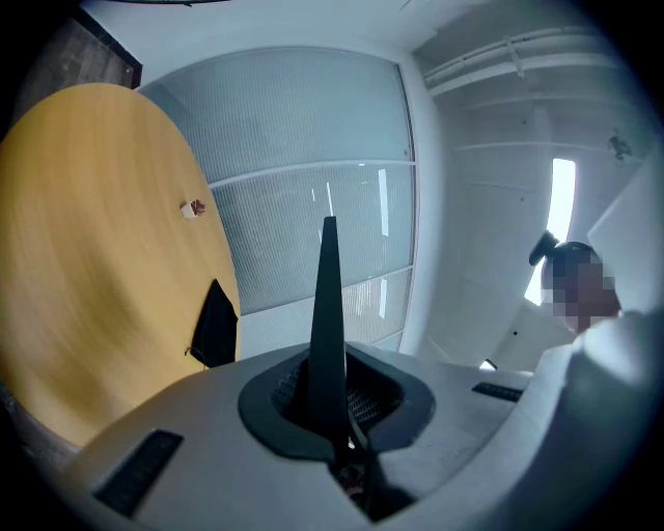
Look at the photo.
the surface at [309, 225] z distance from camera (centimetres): 118
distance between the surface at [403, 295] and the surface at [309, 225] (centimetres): 138
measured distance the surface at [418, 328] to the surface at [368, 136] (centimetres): 263
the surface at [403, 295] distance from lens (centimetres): 180
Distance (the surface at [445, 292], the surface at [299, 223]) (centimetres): 234
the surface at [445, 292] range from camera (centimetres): 209
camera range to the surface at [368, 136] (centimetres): 101
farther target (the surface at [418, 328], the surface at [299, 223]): surface at [418, 328]
